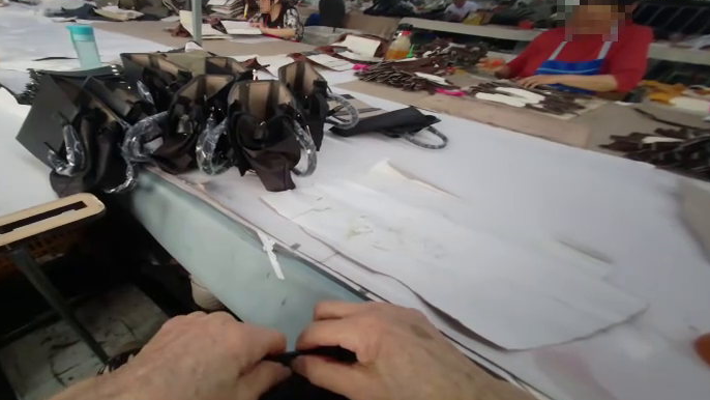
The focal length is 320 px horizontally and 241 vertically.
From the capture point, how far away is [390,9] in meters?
4.601

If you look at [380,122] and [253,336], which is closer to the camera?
[253,336]

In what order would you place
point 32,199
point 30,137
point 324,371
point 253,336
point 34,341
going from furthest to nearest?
point 34,341 > point 30,137 > point 32,199 > point 324,371 > point 253,336

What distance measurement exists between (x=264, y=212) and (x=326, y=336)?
0.316m

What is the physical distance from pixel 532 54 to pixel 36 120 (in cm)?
205.5

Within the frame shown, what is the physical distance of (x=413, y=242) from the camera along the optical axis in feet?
1.755

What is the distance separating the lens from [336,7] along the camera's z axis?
4.564 meters

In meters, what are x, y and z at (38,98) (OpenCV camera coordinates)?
(-0.559, -0.246, 0.426)

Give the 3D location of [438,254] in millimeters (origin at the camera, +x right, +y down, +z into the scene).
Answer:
(108, 101, 526)

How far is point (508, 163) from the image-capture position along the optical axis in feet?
2.870

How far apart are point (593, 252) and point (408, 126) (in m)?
0.477

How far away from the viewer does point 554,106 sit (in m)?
1.475

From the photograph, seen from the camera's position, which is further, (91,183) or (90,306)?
(90,306)

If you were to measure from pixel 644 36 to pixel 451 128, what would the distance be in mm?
1191

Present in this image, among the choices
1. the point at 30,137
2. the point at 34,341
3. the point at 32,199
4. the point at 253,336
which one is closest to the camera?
the point at 253,336

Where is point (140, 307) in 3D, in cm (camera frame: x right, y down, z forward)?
(-66.7, 45.8, 88.8)

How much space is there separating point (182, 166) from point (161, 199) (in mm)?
89

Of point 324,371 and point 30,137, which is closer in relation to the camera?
point 324,371

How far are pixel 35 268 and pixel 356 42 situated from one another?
7.539 ft

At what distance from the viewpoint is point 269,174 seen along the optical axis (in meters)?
0.525

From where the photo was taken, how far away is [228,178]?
0.544 meters

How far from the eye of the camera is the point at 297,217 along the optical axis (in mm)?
504

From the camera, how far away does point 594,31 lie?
1.633m
